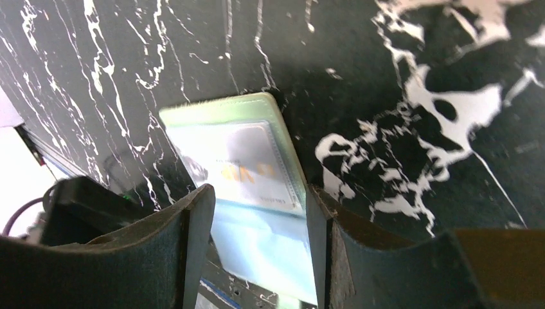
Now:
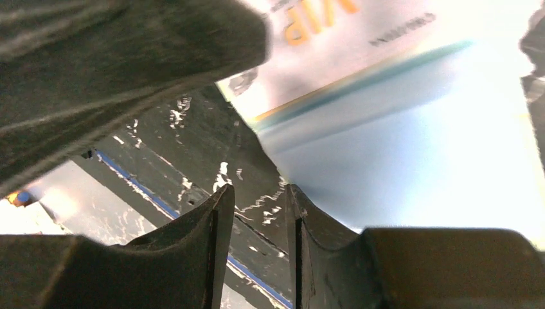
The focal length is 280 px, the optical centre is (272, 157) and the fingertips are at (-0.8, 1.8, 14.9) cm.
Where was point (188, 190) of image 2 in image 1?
[233, 283]
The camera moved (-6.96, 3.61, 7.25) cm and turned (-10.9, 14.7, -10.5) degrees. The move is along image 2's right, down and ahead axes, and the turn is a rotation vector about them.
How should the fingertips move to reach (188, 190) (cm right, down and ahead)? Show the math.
Match in image 1: (233, 283)
Lens distortion: small
Without the rotation = (233, 283) rotated by (10.9, -14.7, 10.5) degrees = (142, 215)
Shift in x = 142 - 188 = -46 px
Pixels from centre = 142 - 272 = -130 px
Depth = (focal length * move right - pixels from centre * move ahead) / shift = (280 * (-6.96) - (-130) * 7.25) / (-46) = (-1948.8 - (-942.5)) / (-46) = -1006.3 / (-46) = 21.9 cm
Right of the camera = (x - centre x) * depth / focal length = (188 - 272) * 21.9 / 280 = -6.6 cm
Down from the camera = (y - centre y) * depth / focal length = (190 - 157) * 21.9 / 280 = 2.6 cm
Offset = (right, down, depth) - fingertips = (-6.6, 2.6, 21.9) - (-0.8, 1.8, 14.9) = (-5.8, 0.8, 7.0) cm
Would closing now pinch that exact spot? no
